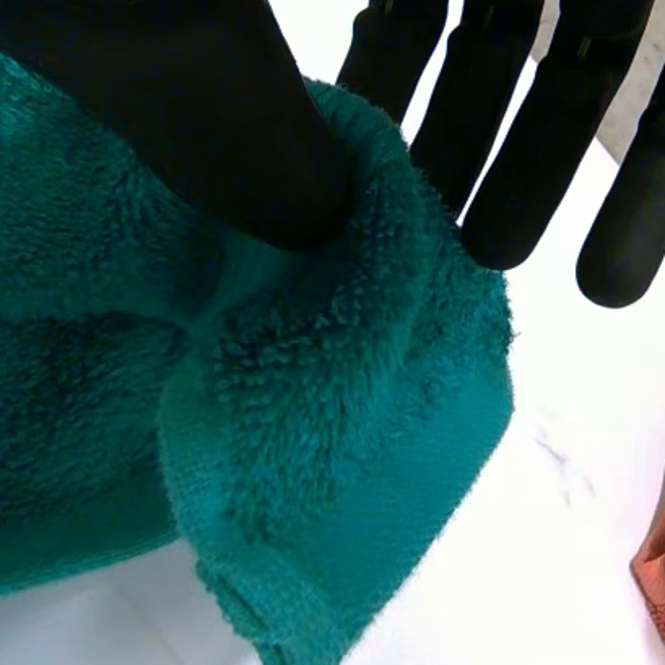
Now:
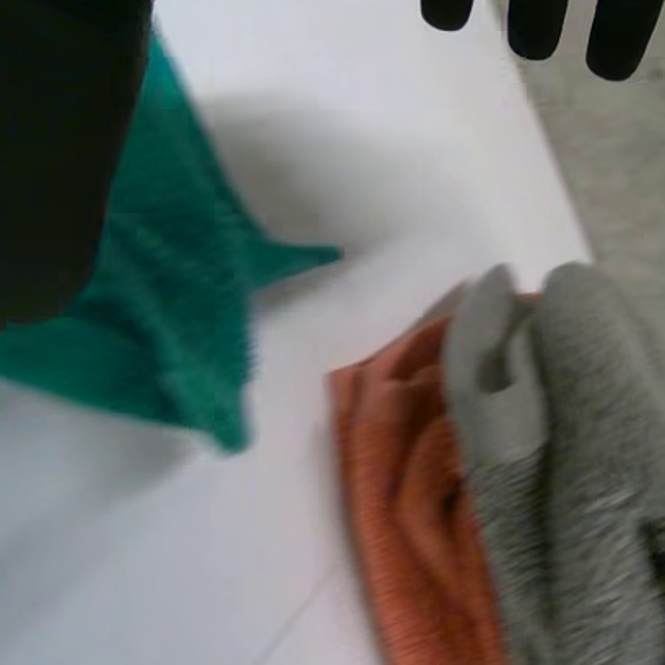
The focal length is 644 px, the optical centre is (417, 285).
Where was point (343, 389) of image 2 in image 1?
[655, 581]
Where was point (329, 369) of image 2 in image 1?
[628, 561]
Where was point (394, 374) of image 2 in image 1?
out of view
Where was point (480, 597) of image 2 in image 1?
out of view
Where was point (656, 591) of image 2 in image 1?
out of view
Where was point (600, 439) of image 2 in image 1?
out of view
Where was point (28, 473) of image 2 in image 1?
out of view
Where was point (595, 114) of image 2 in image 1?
out of view
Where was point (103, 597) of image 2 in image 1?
out of view
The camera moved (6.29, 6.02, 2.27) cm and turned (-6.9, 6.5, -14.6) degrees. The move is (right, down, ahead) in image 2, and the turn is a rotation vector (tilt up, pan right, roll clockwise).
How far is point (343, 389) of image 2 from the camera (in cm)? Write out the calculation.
In image 1: (655, 581)
Lens distortion: small
With the camera's turn undone = (655, 581) rotated by (6.9, -6.5, 14.6) degrees = (501, 523)
Disparity in x = 501 - 343 = 158 px
Pixels from centre = 501 - 417 = 84 px
Depth = (focal length × move right - pixels from centre × move ahead) / disparity = (644 × 6.29 - 84 × 2.27) / 158 = (4050.76 - 190.68) / 158 = 3860.08 / 158 = 24.4 cm
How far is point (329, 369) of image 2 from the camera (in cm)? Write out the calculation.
In image 1: (628, 561)
Lens distortion: small
With the camera's turn undone = (628, 561) rotated by (6.9, -6.5, 14.6) degrees = (482, 500)
Disparity in x = 482 - 329 = 153 px
Pixels from centre = 482 - 417 = 65 px
Depth = (focal length × move right - pixels from centre × move ahead) / disparity = (644 × 6.29 - 65 × 2.27) / 153 = (4050.76 - 147.55) / 153 = 3903.21 / 153 = 25.5 cm
